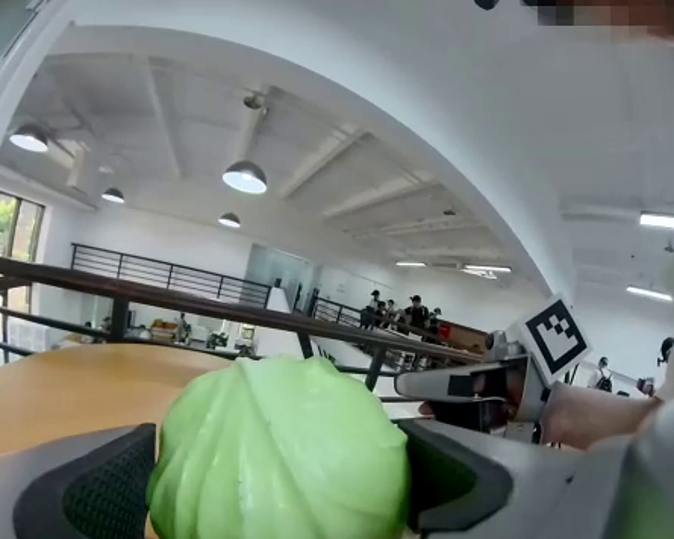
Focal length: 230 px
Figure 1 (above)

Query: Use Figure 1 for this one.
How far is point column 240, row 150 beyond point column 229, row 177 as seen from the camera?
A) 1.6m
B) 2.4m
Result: A
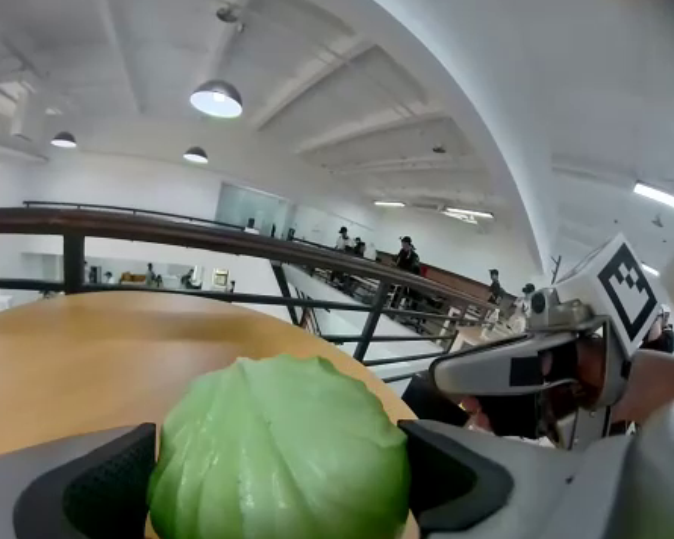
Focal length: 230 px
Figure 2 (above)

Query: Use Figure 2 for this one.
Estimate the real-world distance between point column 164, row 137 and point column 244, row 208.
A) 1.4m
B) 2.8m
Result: B
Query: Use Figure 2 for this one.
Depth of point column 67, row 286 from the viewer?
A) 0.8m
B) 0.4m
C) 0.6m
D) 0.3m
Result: B
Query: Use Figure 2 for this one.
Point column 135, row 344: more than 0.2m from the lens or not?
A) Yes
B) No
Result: A
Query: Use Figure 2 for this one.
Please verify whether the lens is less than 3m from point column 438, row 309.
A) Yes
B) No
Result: B
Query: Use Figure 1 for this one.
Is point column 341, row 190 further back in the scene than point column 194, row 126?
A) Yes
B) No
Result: A
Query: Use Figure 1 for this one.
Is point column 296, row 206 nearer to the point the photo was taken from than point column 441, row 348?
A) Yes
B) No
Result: B
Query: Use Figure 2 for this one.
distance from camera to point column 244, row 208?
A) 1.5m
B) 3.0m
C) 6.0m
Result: C
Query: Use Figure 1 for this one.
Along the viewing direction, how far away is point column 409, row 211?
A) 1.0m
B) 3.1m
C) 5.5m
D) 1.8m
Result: C
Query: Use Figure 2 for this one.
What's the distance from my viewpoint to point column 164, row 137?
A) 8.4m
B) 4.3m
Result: B
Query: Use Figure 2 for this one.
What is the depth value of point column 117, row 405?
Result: 0.2m
